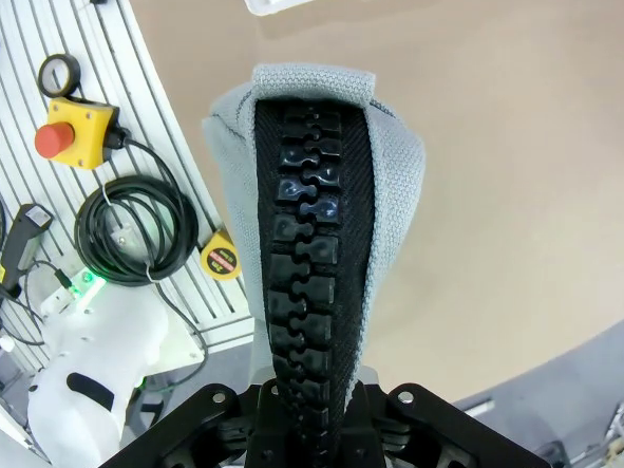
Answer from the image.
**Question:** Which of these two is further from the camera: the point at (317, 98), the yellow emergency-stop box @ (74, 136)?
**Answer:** The yellow emergency-stop box @ (74, 136).

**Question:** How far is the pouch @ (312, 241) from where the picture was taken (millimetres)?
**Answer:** 70 mm.

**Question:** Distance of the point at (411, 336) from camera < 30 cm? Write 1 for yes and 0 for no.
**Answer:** 0

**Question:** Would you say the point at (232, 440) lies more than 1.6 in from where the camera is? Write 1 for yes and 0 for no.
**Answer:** 1

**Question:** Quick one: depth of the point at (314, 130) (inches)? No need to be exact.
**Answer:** 3 in.

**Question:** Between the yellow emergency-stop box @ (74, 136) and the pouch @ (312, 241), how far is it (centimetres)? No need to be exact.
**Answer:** 42 cm.

